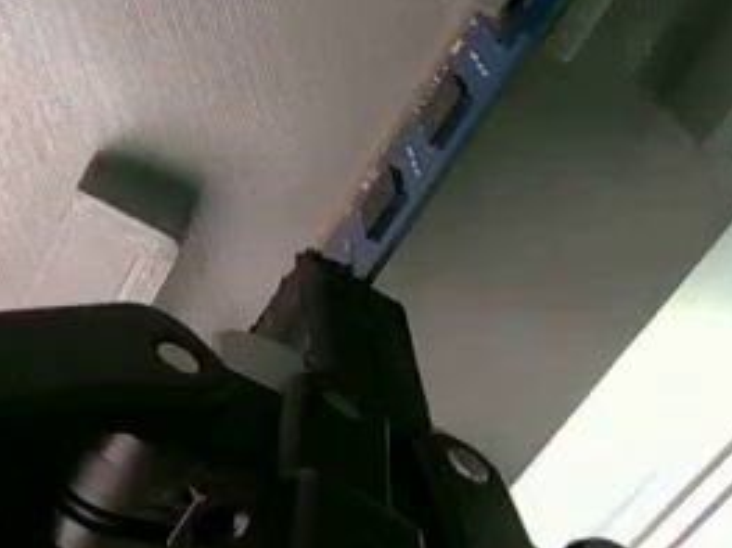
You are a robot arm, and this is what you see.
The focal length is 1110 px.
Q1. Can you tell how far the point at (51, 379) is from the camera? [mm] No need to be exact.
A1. 100

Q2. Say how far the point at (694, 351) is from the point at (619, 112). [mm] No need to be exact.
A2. 47

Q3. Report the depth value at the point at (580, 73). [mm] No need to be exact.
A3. 166

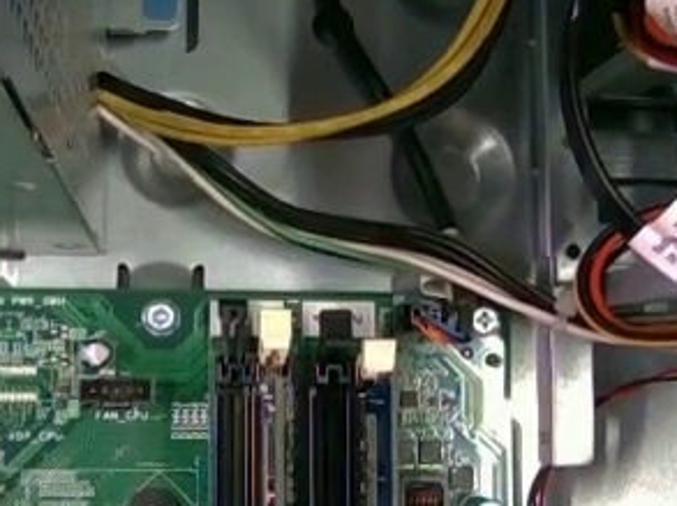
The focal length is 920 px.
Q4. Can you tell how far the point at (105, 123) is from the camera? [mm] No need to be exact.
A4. 211

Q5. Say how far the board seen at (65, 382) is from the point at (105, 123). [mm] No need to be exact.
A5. 61

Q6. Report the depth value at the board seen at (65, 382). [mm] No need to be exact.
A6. 194

